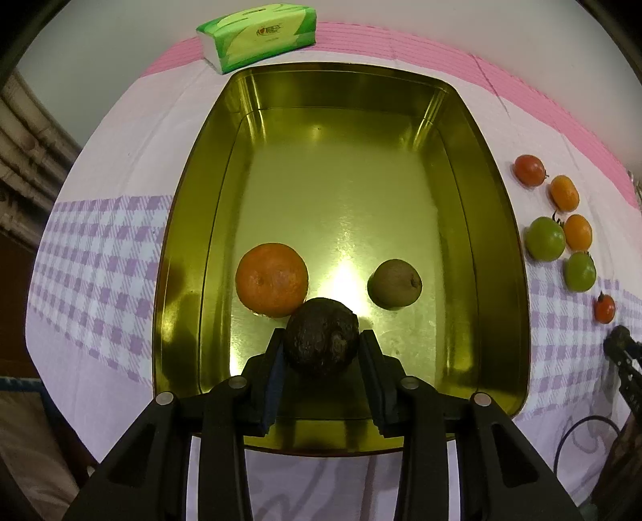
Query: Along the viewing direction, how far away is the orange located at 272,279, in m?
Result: The orange located at 272,279 is at a depth of 0.112 meters.
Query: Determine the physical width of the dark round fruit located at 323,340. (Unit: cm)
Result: In reality, the dark round fruit located at 323,340 is 3.4 centimeters wide.
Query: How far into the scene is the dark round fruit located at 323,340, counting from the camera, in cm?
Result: The dark round fruit located at 323,340 sits 10.2 centimeters from the camera.
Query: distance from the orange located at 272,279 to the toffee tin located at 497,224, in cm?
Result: As the crow flies, the orange located at 272,279 to the toffee tin located at 497,224 is 12.9 centimeters.
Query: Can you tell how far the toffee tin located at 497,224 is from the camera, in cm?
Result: In camera coordinates, the toffee tin located at 497,224 has a depth of 11.5 centimeters.
